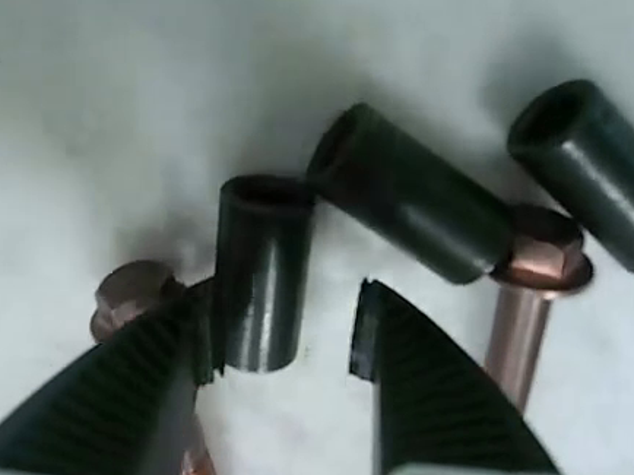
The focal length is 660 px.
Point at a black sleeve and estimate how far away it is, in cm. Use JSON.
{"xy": [266, 288], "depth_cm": 13.1}
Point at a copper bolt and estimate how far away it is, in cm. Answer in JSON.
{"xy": [528, 306], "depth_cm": 13.9}
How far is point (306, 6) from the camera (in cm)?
12.3
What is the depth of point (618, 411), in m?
0.167
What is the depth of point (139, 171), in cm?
13.4
